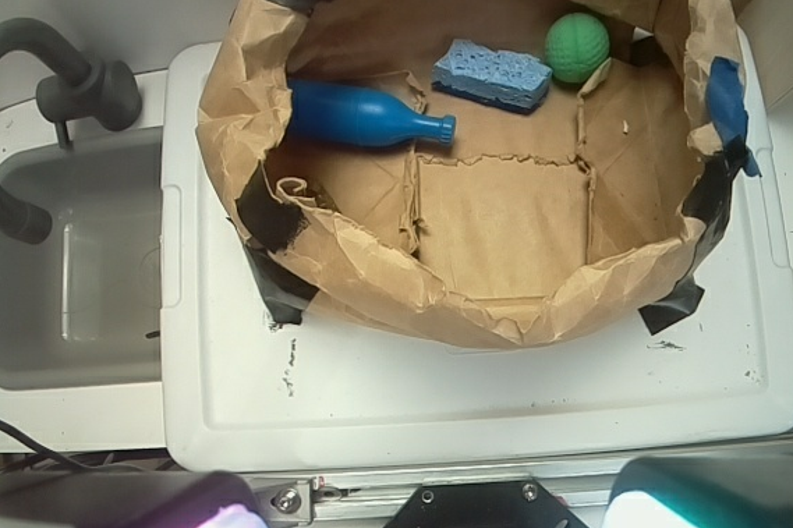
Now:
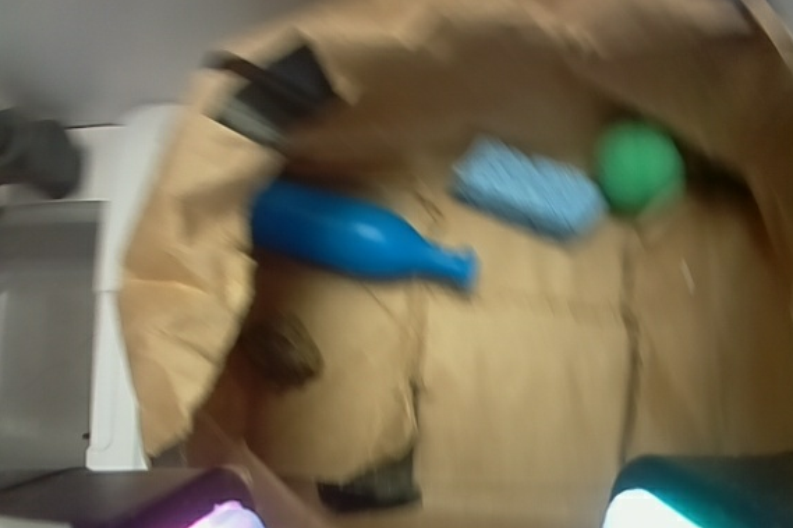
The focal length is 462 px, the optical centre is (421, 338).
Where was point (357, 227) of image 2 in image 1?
[365, 108]
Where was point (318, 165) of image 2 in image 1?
[329, 73]
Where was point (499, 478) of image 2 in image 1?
[489, 294]
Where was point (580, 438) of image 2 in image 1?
[551, 259]
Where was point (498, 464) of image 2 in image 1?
[487, 283]
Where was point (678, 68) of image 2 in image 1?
out of view
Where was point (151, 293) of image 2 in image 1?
[226, 118]
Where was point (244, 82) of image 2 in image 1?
out of view
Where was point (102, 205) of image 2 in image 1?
[161, 129]
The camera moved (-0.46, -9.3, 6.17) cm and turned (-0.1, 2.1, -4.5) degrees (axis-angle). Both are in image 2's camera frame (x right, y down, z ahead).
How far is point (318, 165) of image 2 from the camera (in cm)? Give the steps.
Same point in image 1: (329, 73)
Lens distortion: too large to triangulate
Depth ≈ 23.7 cm
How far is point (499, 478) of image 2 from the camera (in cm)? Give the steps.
Same point in image 1: (489, 294)
Lens distortion: small
With the camera's turn undone = (489, 294) rotated by (0.1, -2.1, 4.5) degrees = (475, 298)
Disparity in y = 298 - 478 = -180 px
Pixels from centre = 298 - 338 = -40 px
Depth = (focal length × move down - pixels from centre × move ahead) / disparity = (462 × (-9.3) - (-40) × 6.17) / (-180) = (-4296.6 - (-246.8)) / (-180) = -4049.8 / (-180) = 22.5 cm
